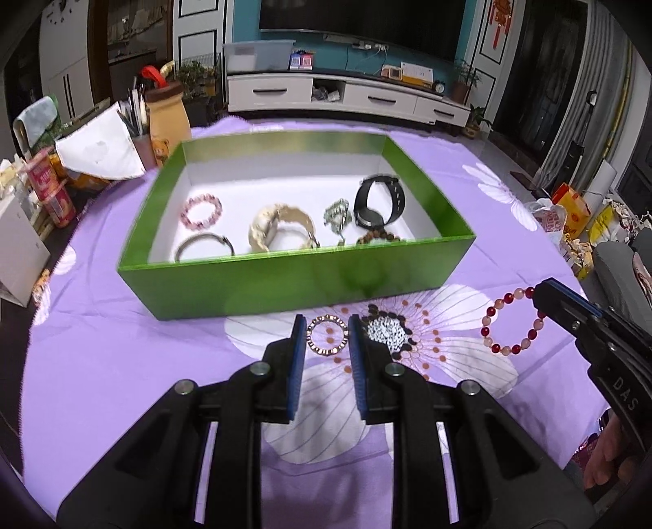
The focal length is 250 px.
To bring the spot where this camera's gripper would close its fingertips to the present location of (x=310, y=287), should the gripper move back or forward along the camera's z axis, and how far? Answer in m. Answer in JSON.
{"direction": "forward", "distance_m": 0.050}

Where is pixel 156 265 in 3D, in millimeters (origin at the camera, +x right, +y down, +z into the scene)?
(-107, 5, 132)

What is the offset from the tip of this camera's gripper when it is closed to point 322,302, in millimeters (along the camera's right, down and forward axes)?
(-3, 1, 71)

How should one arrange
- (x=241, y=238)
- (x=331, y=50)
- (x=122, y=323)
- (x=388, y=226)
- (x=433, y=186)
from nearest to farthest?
(x=122, y=323), (x=433, y=186), (x=241, y=238), (x=388, y=226), (x=331, y=50)

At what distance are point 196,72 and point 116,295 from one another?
1.889 m

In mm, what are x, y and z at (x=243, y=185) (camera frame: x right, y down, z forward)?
(-109, -96, 309)

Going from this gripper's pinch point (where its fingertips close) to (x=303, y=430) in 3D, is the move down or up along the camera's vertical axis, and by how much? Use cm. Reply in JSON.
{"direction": "down", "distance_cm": 8.4}

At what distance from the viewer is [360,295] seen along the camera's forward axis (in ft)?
0.672

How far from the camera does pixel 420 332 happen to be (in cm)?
20.3

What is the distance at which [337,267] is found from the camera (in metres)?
0.167

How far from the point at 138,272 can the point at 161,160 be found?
0.284 metres

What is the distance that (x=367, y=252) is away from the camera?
16.2 centimetres

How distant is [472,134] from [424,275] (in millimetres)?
2596

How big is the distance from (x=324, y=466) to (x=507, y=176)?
2248 millimetres

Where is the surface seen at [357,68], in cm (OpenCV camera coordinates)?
(26.5, -157.7, 163.7)

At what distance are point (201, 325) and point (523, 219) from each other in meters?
0.523

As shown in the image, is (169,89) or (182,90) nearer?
(169,89)

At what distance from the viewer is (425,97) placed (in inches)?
63.06

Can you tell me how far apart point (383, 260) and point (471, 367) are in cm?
13.2

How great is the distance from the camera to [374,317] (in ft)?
0.685

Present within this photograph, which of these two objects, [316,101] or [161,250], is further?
[316,101]

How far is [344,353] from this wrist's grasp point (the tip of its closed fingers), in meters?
0.069

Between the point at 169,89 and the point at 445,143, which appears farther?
the point at 445,143

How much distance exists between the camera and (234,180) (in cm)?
31.1

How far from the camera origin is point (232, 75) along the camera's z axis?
4.206ft

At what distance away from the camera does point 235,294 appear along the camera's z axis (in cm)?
16.9

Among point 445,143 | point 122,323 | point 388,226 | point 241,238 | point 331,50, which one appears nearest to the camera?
point 122,323
